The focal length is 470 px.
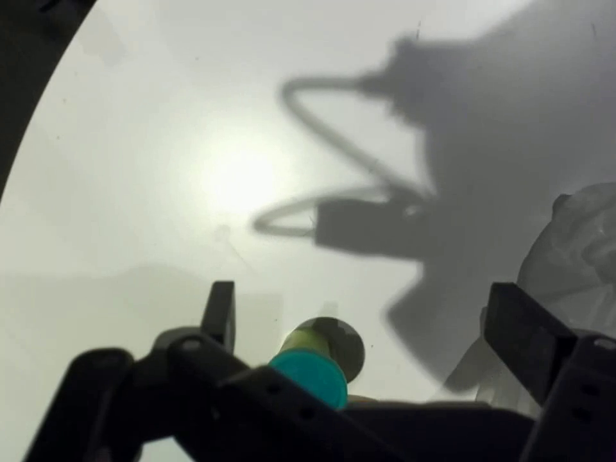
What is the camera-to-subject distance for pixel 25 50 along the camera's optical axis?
2.750ft

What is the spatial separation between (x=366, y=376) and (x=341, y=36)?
0.22 m

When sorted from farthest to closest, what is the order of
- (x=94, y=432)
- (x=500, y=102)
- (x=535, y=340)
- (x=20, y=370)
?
(x=20, y=370), (x=500, y=102), (x=535, y=340), (x=94, y=432)

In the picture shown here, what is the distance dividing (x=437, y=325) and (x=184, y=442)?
23.4 cm

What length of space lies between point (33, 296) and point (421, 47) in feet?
1.04

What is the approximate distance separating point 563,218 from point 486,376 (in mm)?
113

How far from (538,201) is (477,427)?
0.781ft

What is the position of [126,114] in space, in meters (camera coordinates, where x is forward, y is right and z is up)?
(0.306, -0.121, 0.078)

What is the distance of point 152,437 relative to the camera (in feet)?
0.37

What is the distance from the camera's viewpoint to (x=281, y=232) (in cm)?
31.2

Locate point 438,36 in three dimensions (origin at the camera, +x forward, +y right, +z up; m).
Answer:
(0.284, 0.076, 0.115)

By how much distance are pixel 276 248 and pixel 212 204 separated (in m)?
0.05

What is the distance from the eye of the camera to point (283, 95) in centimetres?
29.7

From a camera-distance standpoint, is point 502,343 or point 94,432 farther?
point 502,343

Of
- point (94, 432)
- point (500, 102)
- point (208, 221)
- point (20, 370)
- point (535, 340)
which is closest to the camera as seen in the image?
point (94, 432)

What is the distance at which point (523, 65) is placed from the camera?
28.4 cm

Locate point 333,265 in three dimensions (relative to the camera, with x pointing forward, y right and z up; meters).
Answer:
(0.314, 0.017, -0.023)

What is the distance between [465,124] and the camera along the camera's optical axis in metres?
0.29

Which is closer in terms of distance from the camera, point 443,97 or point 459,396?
point 443,97

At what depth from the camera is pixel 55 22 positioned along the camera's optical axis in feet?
2.70

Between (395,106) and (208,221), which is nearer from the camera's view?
(395,106)

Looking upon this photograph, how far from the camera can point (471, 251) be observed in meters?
0.31

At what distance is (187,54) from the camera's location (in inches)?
11.68
